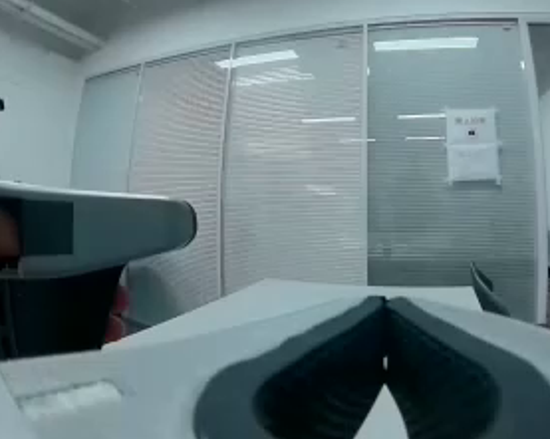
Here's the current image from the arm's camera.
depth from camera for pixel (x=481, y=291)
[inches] 48in.
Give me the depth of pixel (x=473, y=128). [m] 1.66m.
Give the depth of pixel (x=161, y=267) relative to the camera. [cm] 300cm.
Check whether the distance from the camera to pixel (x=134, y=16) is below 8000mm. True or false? True.
